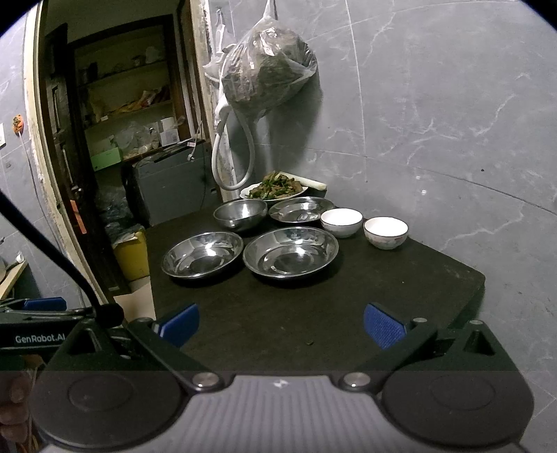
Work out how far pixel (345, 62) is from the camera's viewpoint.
Approximately 17.6 inches.
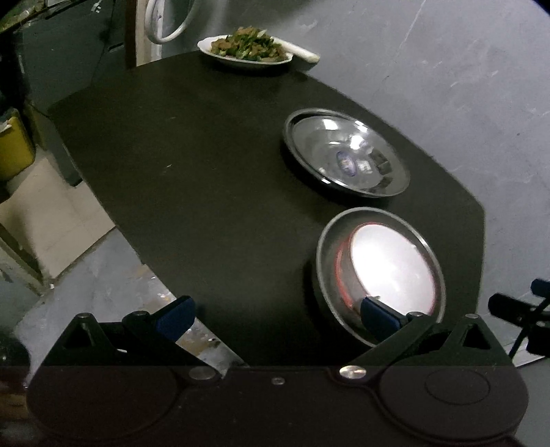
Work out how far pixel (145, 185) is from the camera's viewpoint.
Approximately 9.4 inches.
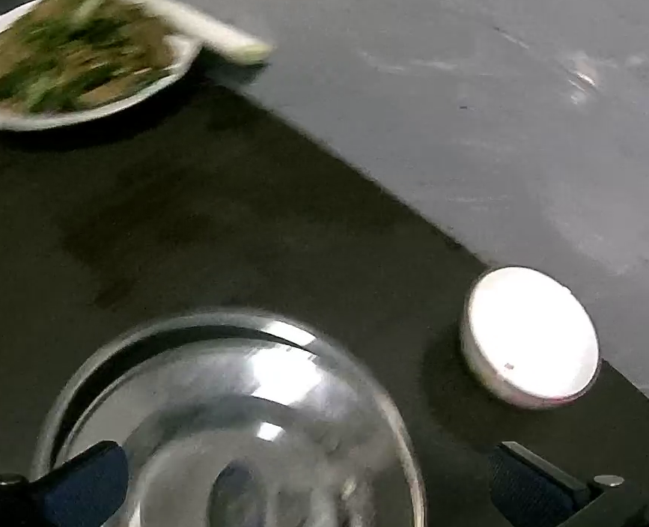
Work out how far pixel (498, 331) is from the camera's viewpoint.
Approximately 11.8 inches.
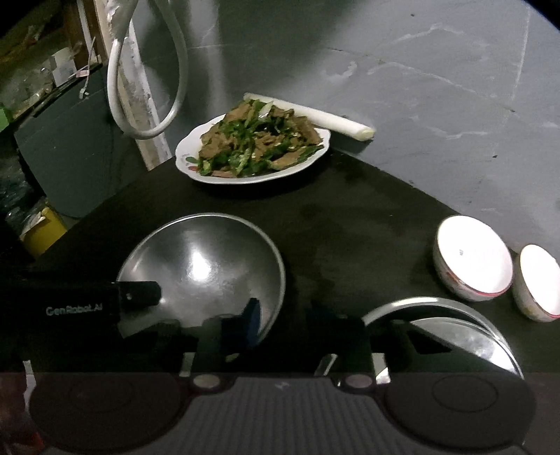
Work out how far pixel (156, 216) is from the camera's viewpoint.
Approximately 11.0 inches.
